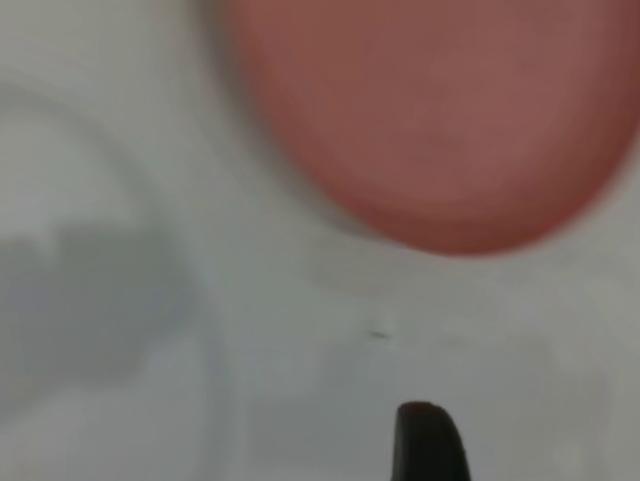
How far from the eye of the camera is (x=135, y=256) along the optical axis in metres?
0.291

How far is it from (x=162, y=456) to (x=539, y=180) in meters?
0.187

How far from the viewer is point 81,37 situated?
280mm

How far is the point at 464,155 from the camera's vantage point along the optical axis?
340 mm

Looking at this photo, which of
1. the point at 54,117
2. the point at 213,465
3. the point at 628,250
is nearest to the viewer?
the point at 54,117

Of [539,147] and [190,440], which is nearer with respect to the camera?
[190,440]

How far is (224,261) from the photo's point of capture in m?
0.306

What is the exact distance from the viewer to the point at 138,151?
0.951 ft

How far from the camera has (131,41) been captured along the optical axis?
28.7 cm

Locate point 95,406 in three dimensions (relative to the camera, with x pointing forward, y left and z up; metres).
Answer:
(0.288, 0.078, -0.058)

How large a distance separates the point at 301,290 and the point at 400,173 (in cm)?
5.9

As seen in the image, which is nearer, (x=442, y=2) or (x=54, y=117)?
(x=54, y=117)

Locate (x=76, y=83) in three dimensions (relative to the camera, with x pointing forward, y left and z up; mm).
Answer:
(280, 81, 52)

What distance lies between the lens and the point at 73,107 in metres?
0.280

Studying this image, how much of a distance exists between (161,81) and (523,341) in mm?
190

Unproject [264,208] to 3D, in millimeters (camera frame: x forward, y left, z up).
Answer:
(311, 21, 12)

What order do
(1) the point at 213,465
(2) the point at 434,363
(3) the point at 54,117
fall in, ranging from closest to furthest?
1. (3) the point at 54,117
2. (1) the point at 213,465
3. (2) the point at 434,363

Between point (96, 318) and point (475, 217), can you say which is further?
point (475, 217)

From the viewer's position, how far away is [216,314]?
1.003 feet

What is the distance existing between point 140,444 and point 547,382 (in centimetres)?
18.3

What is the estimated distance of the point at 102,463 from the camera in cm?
29.0

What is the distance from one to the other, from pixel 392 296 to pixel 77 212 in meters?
0.128
